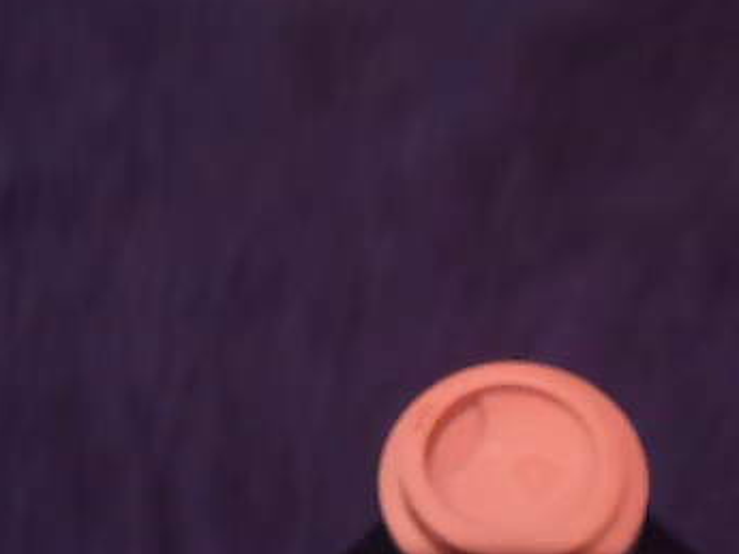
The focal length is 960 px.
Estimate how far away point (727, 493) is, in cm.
16.2
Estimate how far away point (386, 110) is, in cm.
20.2
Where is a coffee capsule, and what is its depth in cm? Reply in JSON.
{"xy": [515, 475], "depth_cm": 9.4}
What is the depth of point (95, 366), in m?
0.163
